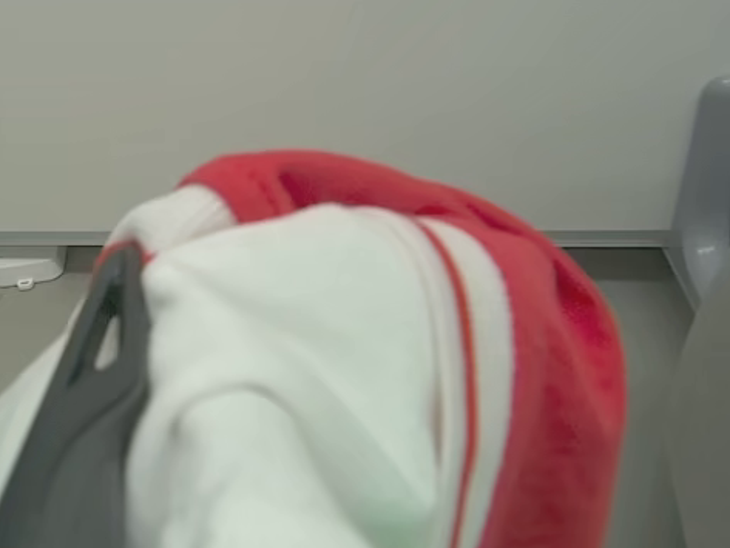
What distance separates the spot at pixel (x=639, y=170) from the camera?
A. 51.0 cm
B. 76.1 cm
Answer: B
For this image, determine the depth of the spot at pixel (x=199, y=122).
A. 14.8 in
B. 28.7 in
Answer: B
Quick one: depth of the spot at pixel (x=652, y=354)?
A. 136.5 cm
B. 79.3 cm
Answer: B
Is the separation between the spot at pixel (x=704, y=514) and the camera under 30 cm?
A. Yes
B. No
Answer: B
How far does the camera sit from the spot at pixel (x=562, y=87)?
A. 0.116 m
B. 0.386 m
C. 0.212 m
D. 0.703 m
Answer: D
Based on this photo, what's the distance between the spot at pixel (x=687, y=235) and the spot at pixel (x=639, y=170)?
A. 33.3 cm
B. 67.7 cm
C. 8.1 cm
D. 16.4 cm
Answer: C
